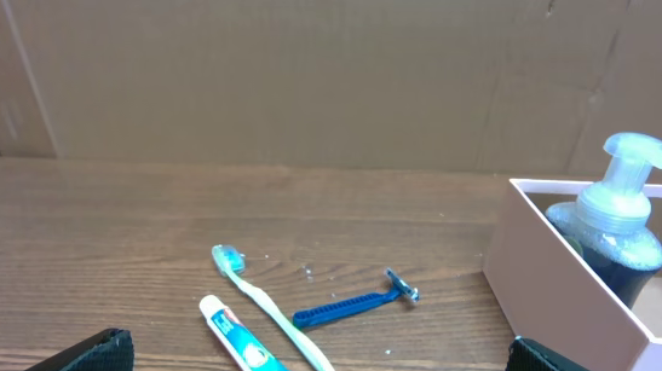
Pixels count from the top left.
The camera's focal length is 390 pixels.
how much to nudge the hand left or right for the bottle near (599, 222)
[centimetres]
Right 18.9 centimetres
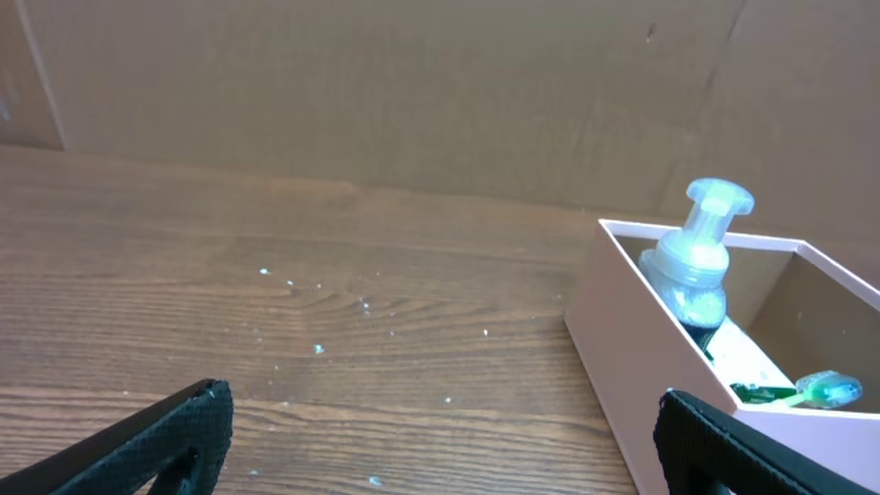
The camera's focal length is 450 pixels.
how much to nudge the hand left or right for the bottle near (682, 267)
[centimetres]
Right 15.0 centimetres
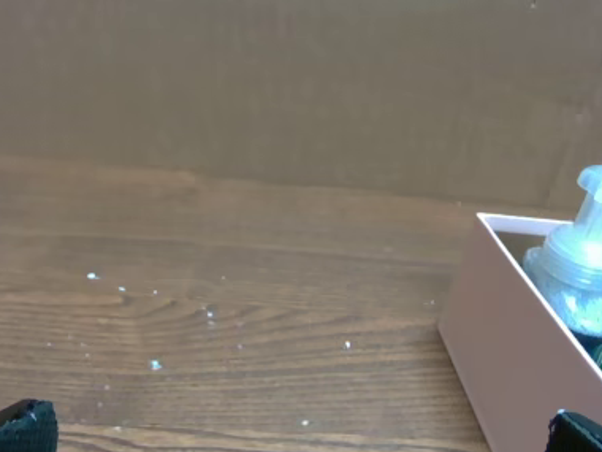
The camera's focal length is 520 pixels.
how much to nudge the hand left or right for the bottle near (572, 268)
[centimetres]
Right 14.9 centimetres
